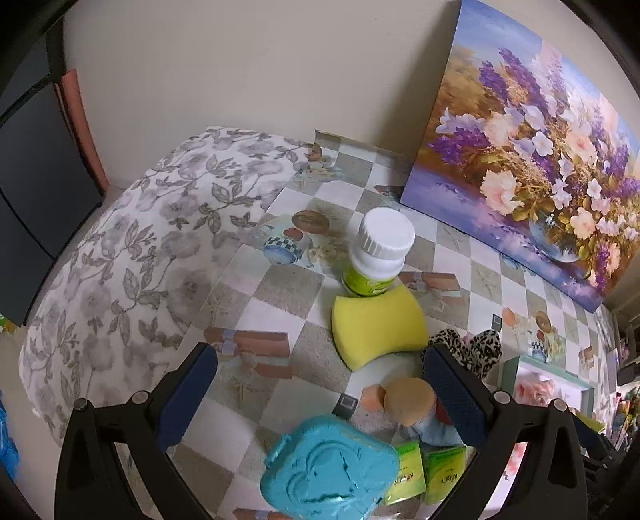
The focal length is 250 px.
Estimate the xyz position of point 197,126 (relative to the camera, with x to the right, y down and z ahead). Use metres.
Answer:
(-0.324, -0.395, 0.507)

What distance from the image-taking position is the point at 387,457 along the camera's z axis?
127mm

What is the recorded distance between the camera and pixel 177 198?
1.131ft

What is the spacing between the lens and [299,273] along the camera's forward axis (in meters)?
0.293

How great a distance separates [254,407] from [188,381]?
16.1cm

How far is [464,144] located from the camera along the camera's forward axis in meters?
0.276

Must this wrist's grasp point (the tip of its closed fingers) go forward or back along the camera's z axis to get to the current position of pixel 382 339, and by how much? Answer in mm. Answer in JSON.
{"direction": "forward", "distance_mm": 103}

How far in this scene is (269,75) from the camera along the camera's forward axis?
367 millimetres

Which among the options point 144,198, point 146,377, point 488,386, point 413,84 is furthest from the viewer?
point 144,198

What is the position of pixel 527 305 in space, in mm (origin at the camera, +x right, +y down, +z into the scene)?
(348, 52, 298)

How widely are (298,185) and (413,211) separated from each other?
0.194 meters

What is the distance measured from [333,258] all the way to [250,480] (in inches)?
10.82

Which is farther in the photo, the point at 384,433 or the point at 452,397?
the point at 384,433

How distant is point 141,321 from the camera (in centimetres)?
23.8

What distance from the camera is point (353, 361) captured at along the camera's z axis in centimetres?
22.4

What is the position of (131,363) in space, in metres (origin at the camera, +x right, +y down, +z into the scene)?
(-0.219, 0.103, 0.210)

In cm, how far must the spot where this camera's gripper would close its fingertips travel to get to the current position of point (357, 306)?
12.1

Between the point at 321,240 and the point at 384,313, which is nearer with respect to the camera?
the point at 384,313

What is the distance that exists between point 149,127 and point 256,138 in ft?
1.537

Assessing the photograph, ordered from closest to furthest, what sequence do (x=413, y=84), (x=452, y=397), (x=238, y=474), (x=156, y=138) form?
(x=452, y=397), (x=238, y=474), (x=413, y=84), (x=156, y=138)

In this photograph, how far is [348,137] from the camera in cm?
43.0

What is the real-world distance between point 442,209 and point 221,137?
0.471 meters

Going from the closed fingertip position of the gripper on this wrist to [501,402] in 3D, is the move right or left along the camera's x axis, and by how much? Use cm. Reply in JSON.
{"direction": "right", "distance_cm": 6.4}

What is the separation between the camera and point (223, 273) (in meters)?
0.283

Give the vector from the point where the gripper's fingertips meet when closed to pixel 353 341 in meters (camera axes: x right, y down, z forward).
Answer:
(0.034, 0.029, 0.098)

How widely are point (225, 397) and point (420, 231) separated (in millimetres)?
343

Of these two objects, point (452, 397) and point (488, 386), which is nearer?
point (452, 397)
